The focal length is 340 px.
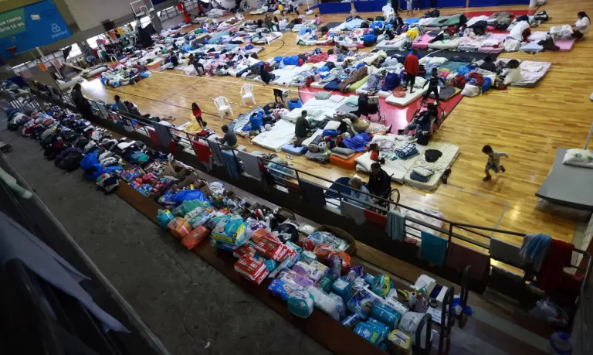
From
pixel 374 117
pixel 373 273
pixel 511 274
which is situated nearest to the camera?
pixel 511 274

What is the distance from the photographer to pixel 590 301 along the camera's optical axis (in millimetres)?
3592

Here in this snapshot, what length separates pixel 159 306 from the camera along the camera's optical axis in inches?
180

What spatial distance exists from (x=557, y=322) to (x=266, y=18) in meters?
21.0

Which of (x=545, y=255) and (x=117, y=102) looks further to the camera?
(x=117, y=102)

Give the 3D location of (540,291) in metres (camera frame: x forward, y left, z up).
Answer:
(4.86, -3.52, -1.65)

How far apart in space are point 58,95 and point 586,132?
19.8m

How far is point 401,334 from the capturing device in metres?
4.31

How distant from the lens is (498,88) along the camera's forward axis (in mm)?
10625

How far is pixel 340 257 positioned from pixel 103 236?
4161mm

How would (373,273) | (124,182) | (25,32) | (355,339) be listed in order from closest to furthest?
(355,339), (373,273), (124,182), (25,32)

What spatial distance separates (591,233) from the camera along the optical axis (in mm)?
5227

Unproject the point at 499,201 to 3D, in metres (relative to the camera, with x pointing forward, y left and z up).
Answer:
(7.02, -4.23, -0.50)

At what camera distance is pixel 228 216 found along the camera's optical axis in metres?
5.88

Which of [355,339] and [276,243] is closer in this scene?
[355,339]

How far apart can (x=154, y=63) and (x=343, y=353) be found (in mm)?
22627

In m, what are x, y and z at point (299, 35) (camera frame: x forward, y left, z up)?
(18.92, -0.20, 7.94)

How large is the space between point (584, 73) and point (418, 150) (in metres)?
6.07

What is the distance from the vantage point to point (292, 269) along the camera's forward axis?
202 inches

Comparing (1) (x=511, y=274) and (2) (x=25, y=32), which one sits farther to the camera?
(2) (x=25, y=32)

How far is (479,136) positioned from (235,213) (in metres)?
6.68

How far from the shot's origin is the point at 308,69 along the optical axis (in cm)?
1473

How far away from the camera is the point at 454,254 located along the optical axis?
5.35m
